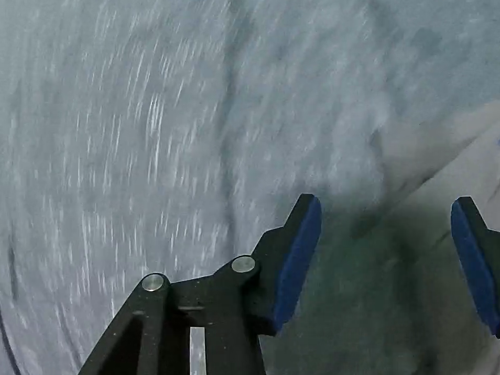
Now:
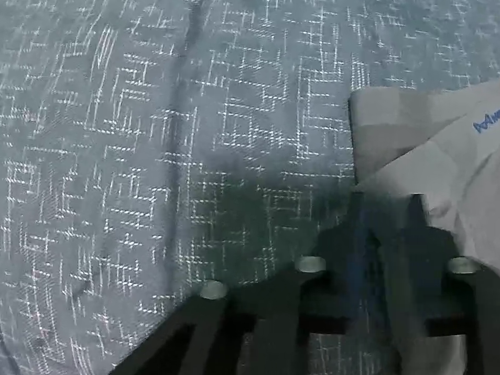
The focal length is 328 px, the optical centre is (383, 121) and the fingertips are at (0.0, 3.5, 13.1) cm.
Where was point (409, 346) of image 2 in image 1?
[442, 347]
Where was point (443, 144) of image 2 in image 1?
[465, 163]
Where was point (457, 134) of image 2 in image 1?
[478, 152]
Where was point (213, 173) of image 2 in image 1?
[263, 210]
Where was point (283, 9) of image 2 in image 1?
[308, 59]
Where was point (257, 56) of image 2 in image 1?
[290, 106]
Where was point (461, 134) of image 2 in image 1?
[482, 152]
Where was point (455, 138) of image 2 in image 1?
[477, 156]
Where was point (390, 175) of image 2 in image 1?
[418, 198]
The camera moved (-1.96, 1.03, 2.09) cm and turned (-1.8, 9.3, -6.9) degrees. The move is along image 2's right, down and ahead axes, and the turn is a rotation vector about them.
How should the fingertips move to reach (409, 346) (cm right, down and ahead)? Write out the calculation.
In image 1: (442, 347)
Lens distortion: large, but it mostly cancels out here
Without the rotation = (442, 347) rotated by (1.8, -9.3, 6.9) degrees = (362, 332)
Shift in x = 362 - 409 = -47 px
Pixels from centre = 362 - 383 = -21 px
Depth = (focal length · move right - pixels from centre · move ahead) / shift = (328 · (-1.96) - (-21) · 2.09) / (-47) = (-642.88 - (-43.89)) / (-47) = -598.99 / (-47) = 12.7 cm
Right of the camera ≈ 1.2 cm
Down from the camera ≈ 10.6 cm
Offset = (right, down, depth) - fingertips = (1.2, 10.6, 12.7) - (0.0, 3.5, 13.1) = (1.2, 7.1, -0.4) cm
Between the fingers? no
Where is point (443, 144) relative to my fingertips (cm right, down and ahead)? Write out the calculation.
In image 1: (465, 163)
Lens distortion: small
Without the rotation = (465, 163) rotated by (1.8, -9.3, 6.9) degrees = (405, 158)
Shift in x = 405 - 443 = -38 px
Pixels from centre = 405 - 383 = 22 px
Depth = (focal length · move right - pixels from centre · move ahead) / shift = (328 · (-1.96) - 22 · 2.09) / (-38) = (-642.88 - 45.98) / (-38) = -688.86 / (-38) = 18.1 cm
Right of the camera = (x - centre x) · depth / focal length = (443 - 383) · 18.1 / 328 = 3.3 cm
Down from the camera = (y - centre y) · depth / focal length = (144 - 121) · 18.1 / 328 = 1.3 cm
Offset = (right, down, depth) - fingertips = (3.3, 1.3, 18.1) - (0.0, 3.5, 13.1) = (3.3, -2.2, 5.0) cm
Between the fingers? no
